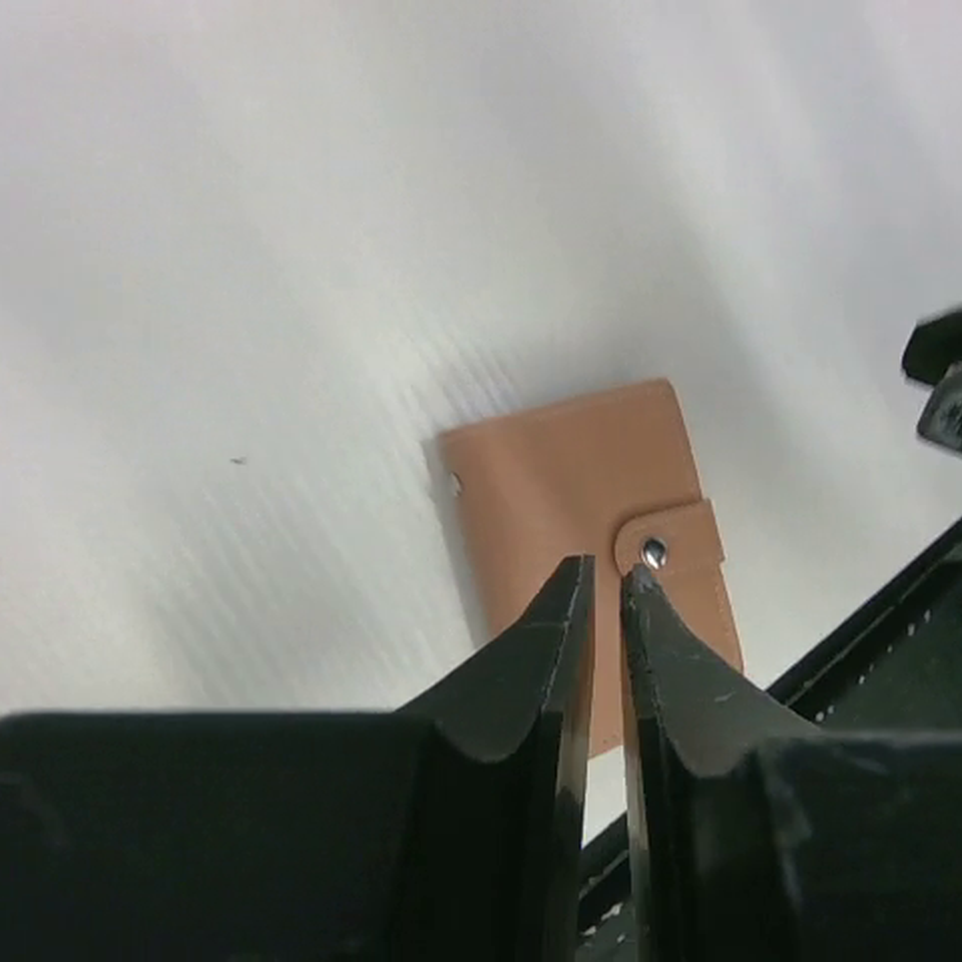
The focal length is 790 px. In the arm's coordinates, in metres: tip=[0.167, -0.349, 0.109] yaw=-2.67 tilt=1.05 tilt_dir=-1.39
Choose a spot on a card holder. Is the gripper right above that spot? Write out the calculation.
Card holder: at (580, 475)
Where the gripper would land: (464, 576)
Gap right in the image ≈ 0.030 m
Gap up in the image ≈ 0.030 m
Image right, in the arm's axes = (cos(yaw), sin(yaw)) = (cos(-2.67), sin(-2.67)) = (-0.891, -0.454)
Image up, in the arm's axes = (-sin(yaw), cos(yaw)) = (0.454, -0.891)
Move = gap right × image right + gap up × image up = 0.030 × (-0.891, -0.454) + 0.030 × (0.454, -0.891) = (-0.013, -0.040) m
Goal = tip + move = (0.167, -0.349) + (-0.013, -0.040) = (0.154, -0.389) m
Distance to move = √((-0.013)² + (-0.040)²) = 0.042 m
Lined up (within 0.02 m)? 0.042 ≥ 0.02, so no
